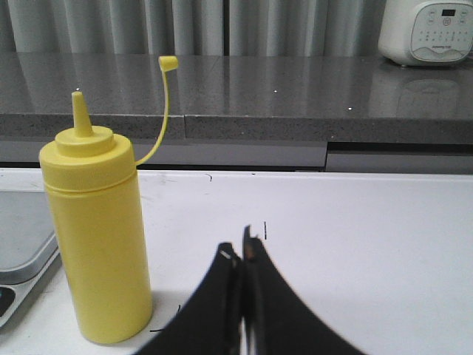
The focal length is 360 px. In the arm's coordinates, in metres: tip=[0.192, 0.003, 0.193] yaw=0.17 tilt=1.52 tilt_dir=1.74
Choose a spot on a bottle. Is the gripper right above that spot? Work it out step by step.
Bottle: at (96, 244)
Going straight down, the gripper lands: below the image
Gap right in the image ≈ -0.104 m
Gap up in the image ≈ 0.119 m
Image right, in the arm's axes = (cos(yaw), sin(yaw)) = (cos(0.17), sin(0.17)) = (0.986, 0.169)
Image up, in the arm's axes = (-sin(yaw), cos(yaw)) = (-0.169, 0.986)
Move = gap right · image right + gap up · image up = -0.104 · (0.986, 0.169) + 0.119 · (-0.169, 0.986) = (-0.123, 0.100) m
New position = tip + move = (0.192, 0.003) + (-0.123, 0.100) = (0.069, 0.103) m
Length of the move = √((-0.123)² + 0.100²) = 0.159 m
Lined up (within 0.02 m)? 0.159 ≥ 0.02, so no
